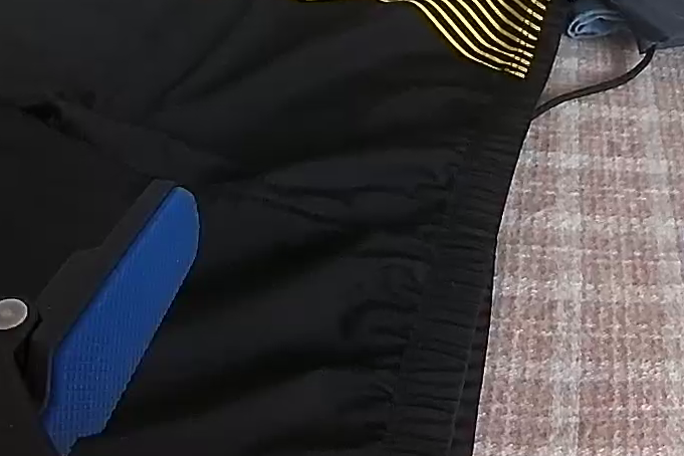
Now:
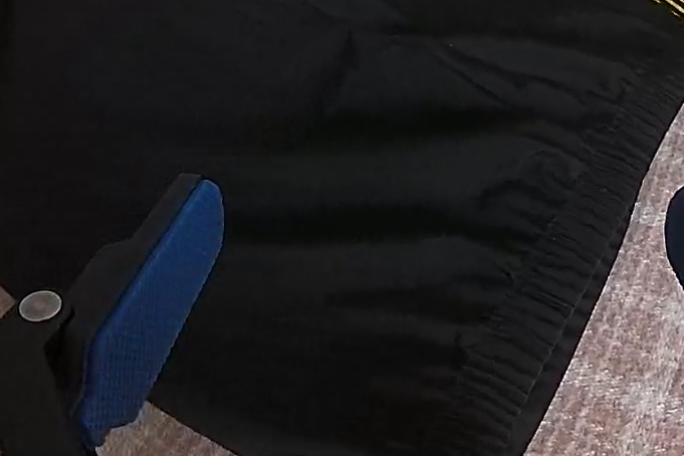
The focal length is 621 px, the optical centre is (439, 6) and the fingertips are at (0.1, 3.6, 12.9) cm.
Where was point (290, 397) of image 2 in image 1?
out of view
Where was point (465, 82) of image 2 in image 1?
[295, 215]
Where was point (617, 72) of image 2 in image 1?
[439, 159]
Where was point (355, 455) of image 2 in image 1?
out of view
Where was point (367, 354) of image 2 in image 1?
out of view
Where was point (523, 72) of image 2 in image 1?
[348, 187]
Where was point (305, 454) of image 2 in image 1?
out of view
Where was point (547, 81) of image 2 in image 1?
[374, 188]
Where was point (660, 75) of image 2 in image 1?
[483, 145]
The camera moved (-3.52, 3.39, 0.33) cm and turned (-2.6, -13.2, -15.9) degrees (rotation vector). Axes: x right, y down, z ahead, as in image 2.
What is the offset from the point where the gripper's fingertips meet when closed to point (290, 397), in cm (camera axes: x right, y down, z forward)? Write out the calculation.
Match in image 1: out of view, so can't triangulate
Depth by eye ~ 16.2 cm
Right of the camera ~ -4.7 cm
Down from the camera ~ 12.2 cm
From the fingertips = (right, down, depth) - fingertips = (-4.7, 12.2, 16.2) - (0.1, 3.6, 12.9) = (-4.8, 8.6, 3.3) cm
Between the fingers? no
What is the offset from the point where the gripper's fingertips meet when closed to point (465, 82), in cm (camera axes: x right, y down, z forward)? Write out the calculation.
Match in image 1: (295, 215)
Lens distortion: too large to triangulate
Depth by eye ~ 26.4 cm
Right of the camera = (x - centre x) * depth / focal length = (465 - 439) * 26.4 / 621 = 1.1 cm
Down from the camera = (y - centre y) * depth / focal length = (82 - 6) * 26.4 / 621 = 3.2 cm
From the fingertips = (right, down, depth) - fingertips = (1.1, 3.2, 26.4) - (0.1, 3.6, 12.9) = (1.0, -0.4, 13.5) cm
Between the fingers? no
